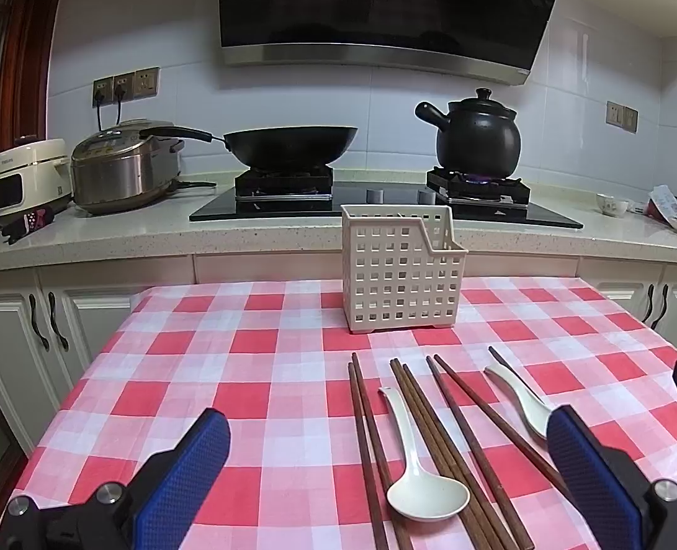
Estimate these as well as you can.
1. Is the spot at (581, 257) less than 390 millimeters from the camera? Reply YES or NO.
NO
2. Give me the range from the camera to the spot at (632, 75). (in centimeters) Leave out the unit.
102.0
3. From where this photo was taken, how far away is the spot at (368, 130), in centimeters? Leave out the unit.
111.9
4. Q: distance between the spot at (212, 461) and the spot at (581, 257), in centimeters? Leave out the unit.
78.4
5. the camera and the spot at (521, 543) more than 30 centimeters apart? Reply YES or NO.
NO
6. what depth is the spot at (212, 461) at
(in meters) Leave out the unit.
0.099
